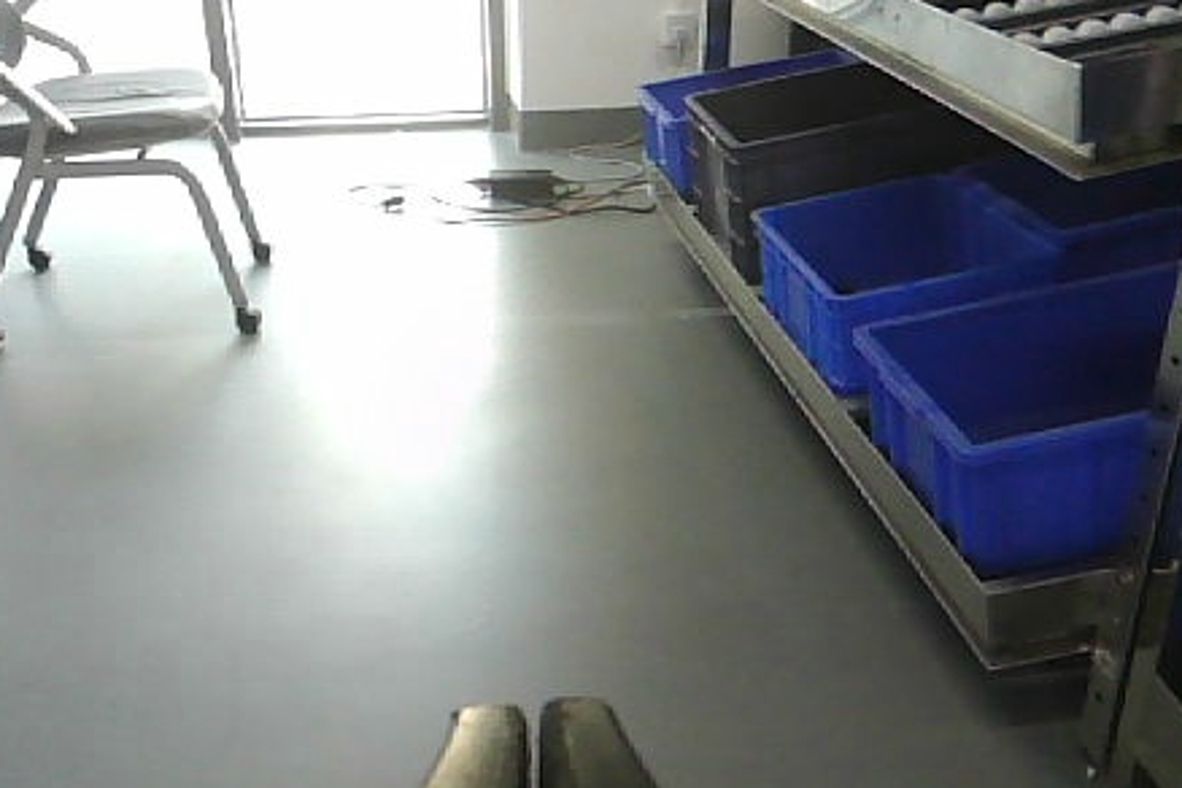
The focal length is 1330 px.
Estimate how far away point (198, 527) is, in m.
2.04
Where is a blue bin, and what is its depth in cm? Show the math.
Pixel: (908, 246)
Opposite edges: (780, 319), (989, 195)
Apparent size = √((989 - 780)² + (319 - 195)²) = 243 px
Real size ≈ 35.8 cm
Distance from the camera = focal length × real size / apparent size = 1330 × 35.8 / 243 = 195.9 cm
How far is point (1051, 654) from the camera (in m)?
1.46
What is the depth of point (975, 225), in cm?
201.7
